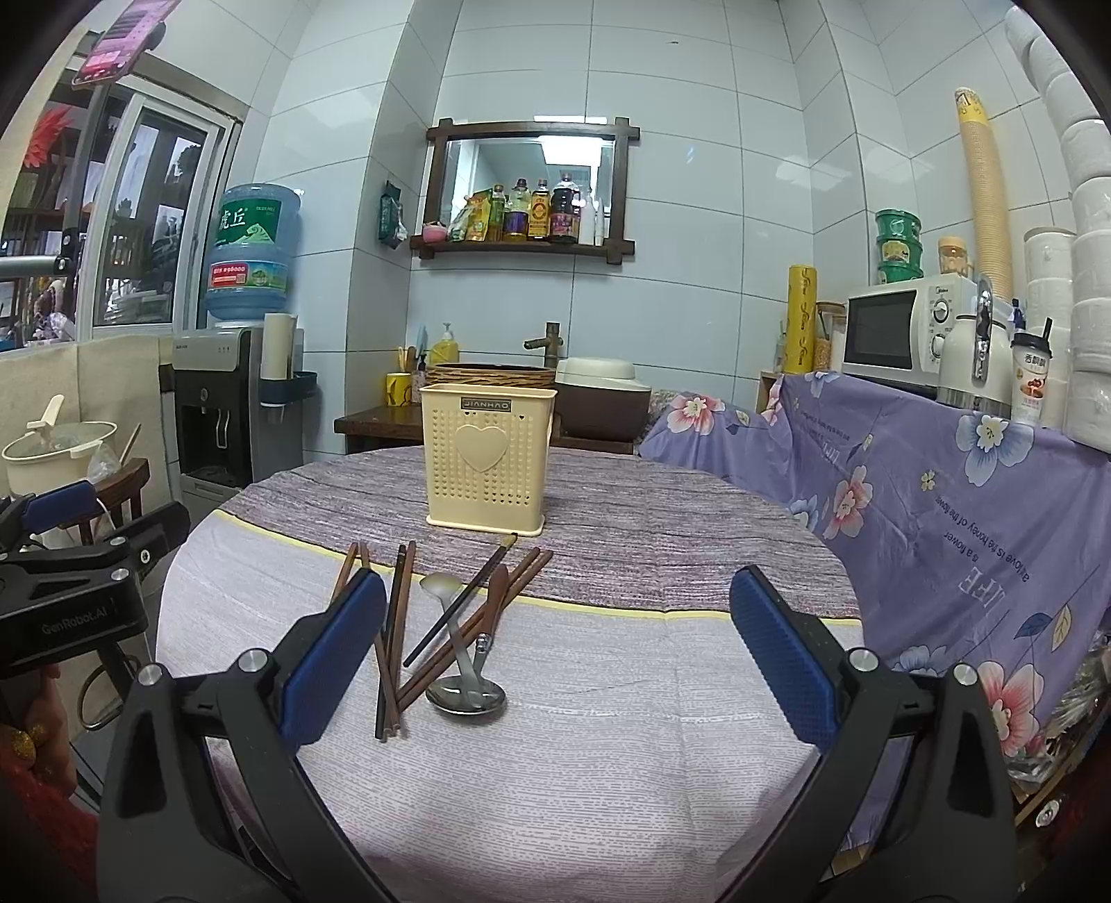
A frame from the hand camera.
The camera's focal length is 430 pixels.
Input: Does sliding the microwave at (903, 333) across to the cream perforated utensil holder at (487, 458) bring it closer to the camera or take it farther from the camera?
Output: Closer
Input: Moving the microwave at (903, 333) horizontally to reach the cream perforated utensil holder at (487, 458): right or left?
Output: Left
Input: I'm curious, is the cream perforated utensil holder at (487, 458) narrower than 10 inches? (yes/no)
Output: Yes
